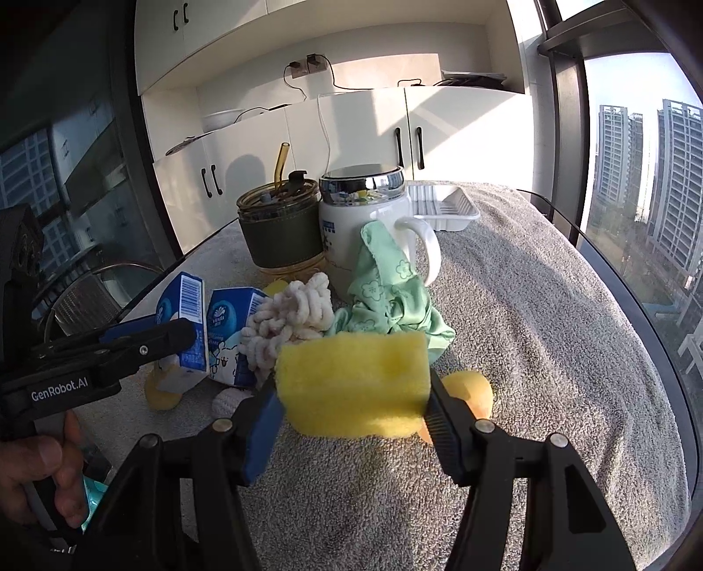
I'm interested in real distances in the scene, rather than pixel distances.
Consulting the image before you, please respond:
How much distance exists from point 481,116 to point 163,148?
4.470 ft

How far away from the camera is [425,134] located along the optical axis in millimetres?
648

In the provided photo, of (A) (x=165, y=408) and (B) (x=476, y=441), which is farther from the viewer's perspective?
(A) (x=165, y=408)

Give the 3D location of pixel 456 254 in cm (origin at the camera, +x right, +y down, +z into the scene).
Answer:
(12.9, -6.2, 31.4)

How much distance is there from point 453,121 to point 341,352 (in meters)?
0.789

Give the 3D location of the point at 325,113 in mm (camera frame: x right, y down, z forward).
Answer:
(-83, -587, 672)

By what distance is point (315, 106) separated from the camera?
66.2 cm

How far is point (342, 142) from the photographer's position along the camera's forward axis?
72.1cm

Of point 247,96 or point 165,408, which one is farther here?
point 247,96

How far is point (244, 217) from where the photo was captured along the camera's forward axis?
0.232 m

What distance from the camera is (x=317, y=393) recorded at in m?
0.100

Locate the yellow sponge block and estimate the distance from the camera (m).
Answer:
(356, 382), 0.098 m

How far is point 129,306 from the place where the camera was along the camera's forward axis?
0.353 meters

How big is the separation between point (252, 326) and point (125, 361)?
91mm

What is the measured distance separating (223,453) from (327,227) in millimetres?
194

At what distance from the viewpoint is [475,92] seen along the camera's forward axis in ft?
1.706

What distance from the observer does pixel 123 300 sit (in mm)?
1589

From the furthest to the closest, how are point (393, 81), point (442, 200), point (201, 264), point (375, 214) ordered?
1. point (393, 81)
2. point (442, 200)
3. point (201, 264)
4. point (375, 214)
